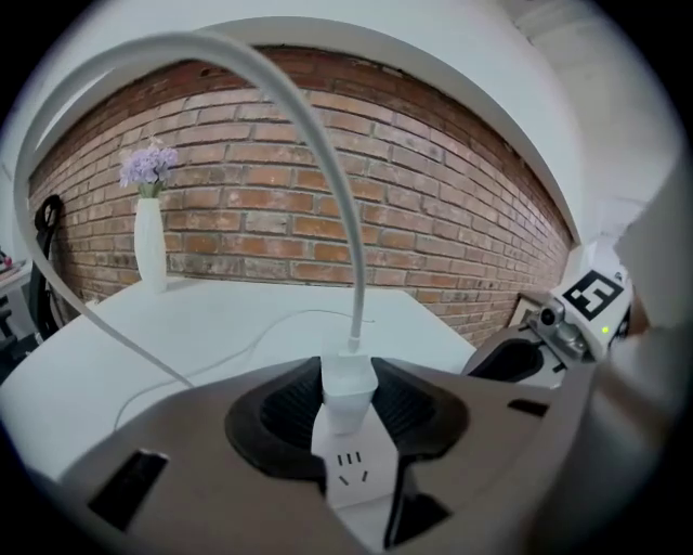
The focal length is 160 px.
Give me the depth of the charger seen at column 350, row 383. 92mm from the camera.
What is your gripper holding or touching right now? A white charger with a cable attached
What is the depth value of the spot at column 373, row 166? 389mm.
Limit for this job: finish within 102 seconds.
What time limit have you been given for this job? 102 seconds
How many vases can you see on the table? There is one vase on the table.
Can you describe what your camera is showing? A fisheye view shows gripper fingers around a white plug over a power strip on a white table, with a vase of purple flowers and a brick wall behind.
